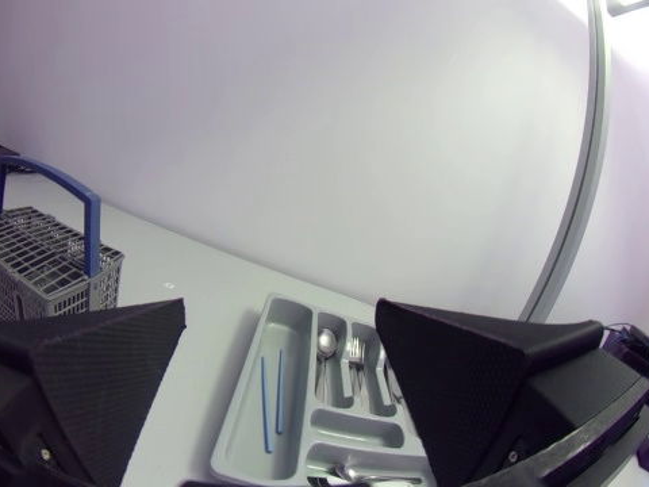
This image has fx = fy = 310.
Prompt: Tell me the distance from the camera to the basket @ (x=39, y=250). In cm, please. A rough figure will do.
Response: Somewhere near 24 cm.

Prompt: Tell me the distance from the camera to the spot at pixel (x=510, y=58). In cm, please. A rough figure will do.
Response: Somewhere near 66 cm.

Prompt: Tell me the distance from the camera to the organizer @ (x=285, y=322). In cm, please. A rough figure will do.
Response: Somewhere near 55 cm.

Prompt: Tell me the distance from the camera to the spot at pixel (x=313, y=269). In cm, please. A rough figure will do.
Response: Somewhere near 82 cm.

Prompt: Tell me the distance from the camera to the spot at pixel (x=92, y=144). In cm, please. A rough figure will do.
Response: Somewhere near 71 cm.

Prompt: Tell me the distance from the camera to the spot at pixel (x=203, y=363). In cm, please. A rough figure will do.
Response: Somewhere near 38 cm.

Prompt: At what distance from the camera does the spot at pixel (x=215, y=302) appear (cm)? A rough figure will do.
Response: The depth is 55 cm.

